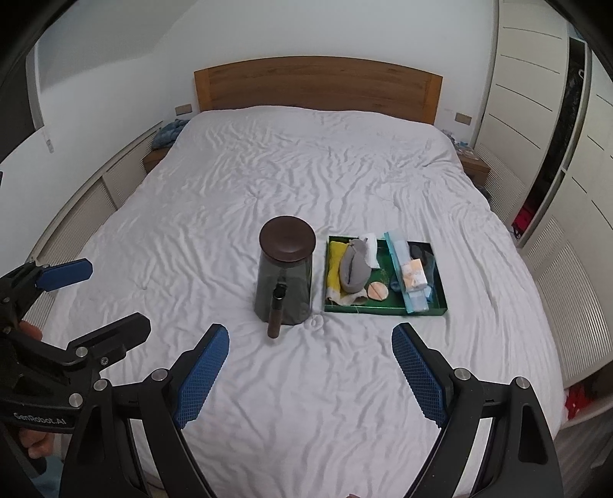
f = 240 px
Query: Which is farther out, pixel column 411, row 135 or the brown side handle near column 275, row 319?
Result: pixel column 411, row 135
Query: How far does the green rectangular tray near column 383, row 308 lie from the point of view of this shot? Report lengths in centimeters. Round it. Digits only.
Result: 53
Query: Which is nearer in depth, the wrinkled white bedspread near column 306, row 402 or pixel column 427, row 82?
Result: wrinkled white bedspread near column 306, row 402
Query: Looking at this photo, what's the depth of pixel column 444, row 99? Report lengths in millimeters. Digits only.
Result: 1369
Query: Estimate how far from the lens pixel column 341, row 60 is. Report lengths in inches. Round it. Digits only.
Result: 48
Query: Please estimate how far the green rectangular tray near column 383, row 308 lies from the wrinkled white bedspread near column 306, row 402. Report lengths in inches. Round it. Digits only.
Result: 11
